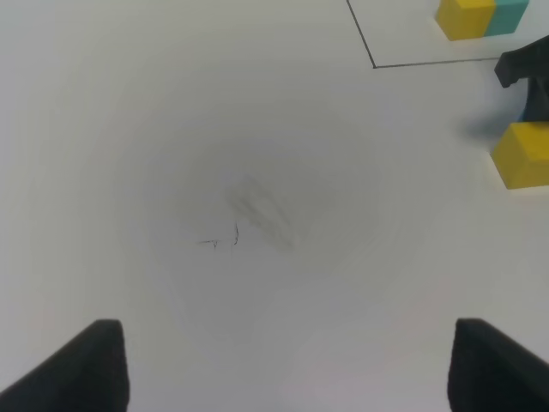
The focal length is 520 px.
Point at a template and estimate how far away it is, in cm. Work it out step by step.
Position in the image: (480, 17)
Edge pixels: (436, 20), (519, 20)
Span in the image = 519 - 436 = 83 px
Real span ≈ 8.5 cm
Distance = focal length · real span / span in the image = 520 · 8.5 / 83 = 53.3 cm
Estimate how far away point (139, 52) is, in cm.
51.1
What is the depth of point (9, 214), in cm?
39.7
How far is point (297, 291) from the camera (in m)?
0.374
